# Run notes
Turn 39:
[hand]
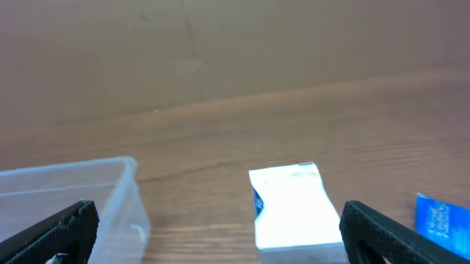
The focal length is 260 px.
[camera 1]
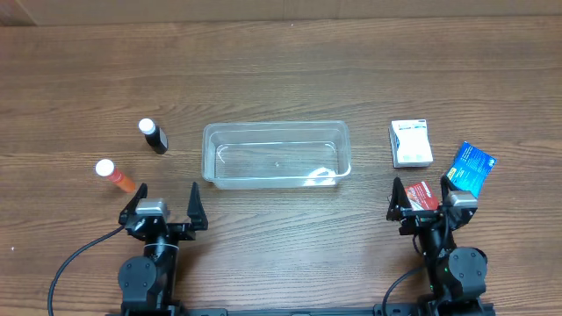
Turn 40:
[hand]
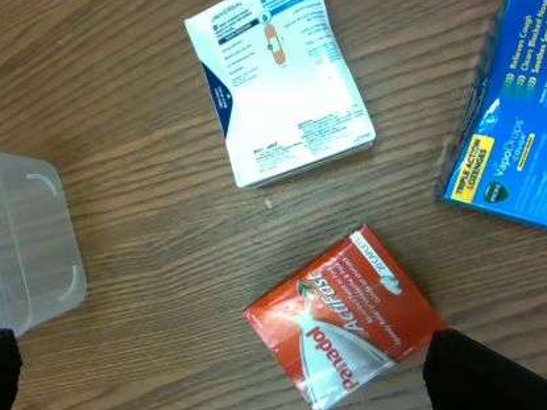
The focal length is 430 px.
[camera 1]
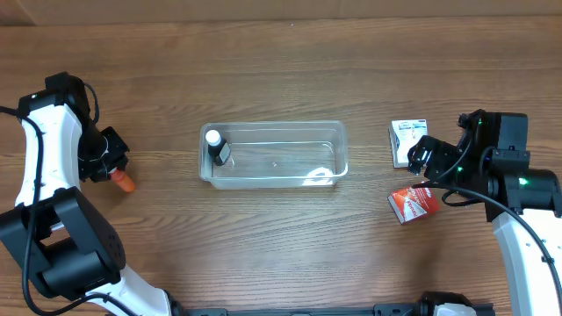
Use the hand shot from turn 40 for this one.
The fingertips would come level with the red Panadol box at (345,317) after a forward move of 11.3 cm.
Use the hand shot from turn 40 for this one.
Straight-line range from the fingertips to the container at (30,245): 19.2 cm.
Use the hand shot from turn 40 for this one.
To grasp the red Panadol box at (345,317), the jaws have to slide right.
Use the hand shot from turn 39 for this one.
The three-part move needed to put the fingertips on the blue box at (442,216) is 20.5 cm right, 10.2 cm down and 10.3 cm forward.
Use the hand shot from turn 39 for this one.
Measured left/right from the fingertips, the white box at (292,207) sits 7.8 cm right.
